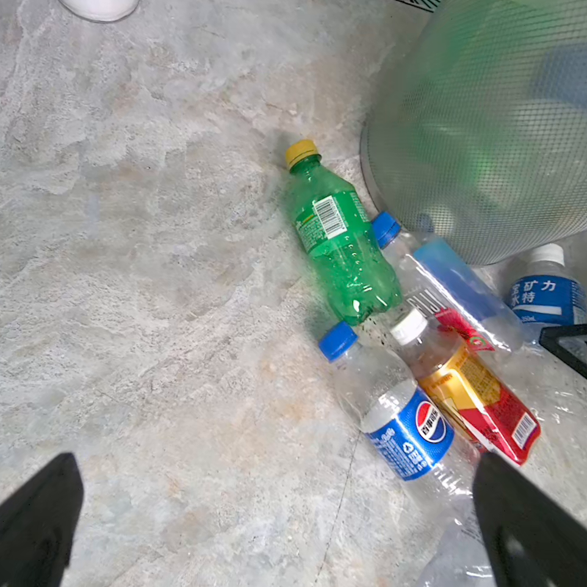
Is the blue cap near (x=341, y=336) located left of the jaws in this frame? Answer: No.
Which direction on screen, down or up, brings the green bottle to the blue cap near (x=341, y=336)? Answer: Down.
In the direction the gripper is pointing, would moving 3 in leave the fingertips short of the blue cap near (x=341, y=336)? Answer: Yes.
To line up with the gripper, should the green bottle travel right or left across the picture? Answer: Left.
